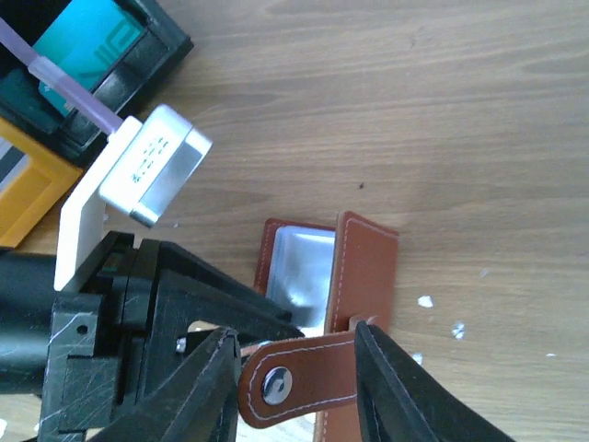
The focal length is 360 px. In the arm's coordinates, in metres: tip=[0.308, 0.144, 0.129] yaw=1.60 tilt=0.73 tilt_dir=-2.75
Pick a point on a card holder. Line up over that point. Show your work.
Card holder: at (317, 364)
Where the gripper would land: (302, 344)
Gap right in the image ≈ 0.003 m
Gap up in the image ≈ -0.006 m
Image right, in the arm's axes = (cos(yaw), sin(yaw)) = (cos(1.60), sin(1.60)) = (-0.029, 1.000)
Image up, in the arm's axes = (-sin(yaw), cos(yaw)) = (-1.000, -0.029)
Move = gap right × image right + gap up × image up = 0.003 × (-0.029, 1.000) + (-0.006) × (-1.000, -0.029) = (0.006, 0.003) m
New position = tip + move = (0.308, 0.144) + (0.006, 0.003) = (0.314, 0.147) m
Distance to move = √(0.006² + 0.003²) = 0.007 m
Lined up to begin with (within 0.02 m)? 0.007 < 0.02, so yes
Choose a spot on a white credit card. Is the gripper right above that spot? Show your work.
White credit card: at (13, 160)
Where the gripper would land: (302, 344)
Gap right in the image ≈ -0.267 m
Gap up in the image ≈ 0.124 m
Image right, in the arm's axes = (cos(yaw), sin(yaw)) = (cos(1.60), sin(1.60)) = (-0.029, 1.000)
Image up, in the arm's axes = (-sin(yaw), cos(yaw)) = (-1.000, -0.029)
Move = gap right × image right + gap up × image up = -0.267 × (-0.029, 1.000) + 0.124 × (-1.000, -0.029) = (-0.116, -0.271) m
New position = tip + move = (0.308, 0.144) + (-0.116, -0.271) = (0.192, -0.127) m
Distance to move = √((-0.116)² + (-0.271)²) = 0.295 m
Lined up (within 0.02 m)? 0.295 ≥ 0.02, so no
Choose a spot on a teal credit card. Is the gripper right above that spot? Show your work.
Teal credit card: at (93, 32)
Where the gripper would land: (302, 344)
Gap right in the image ≈ -0.185 m
Gap up in the image ≈ 0.210 m
Image right, in the arm's axes = (cos(yaw), sin(yaw)) = (cos(1.60), sin(1.60)) = (-0.029, 1.000)
Image up, in the arm's axes = (-sin(yaw), cos(yaw)) = (-1.000, -0.029)
Move = gap right × image right + gap up × image up = -0.185 × (-0.029, 1.000) + 0.210 × (-1.000, -0.029) = (-0.205, -0.191) m
New position = tip + move = (0.308, 0.144) + (-0.205, -0.191) = (0.103, -0.047) m
Distance to move = √((-0.205)² + (-0.191)²) = 0.280 m
Lined up (within 0.02 m)? 0.280 ≥ 0.02, so no
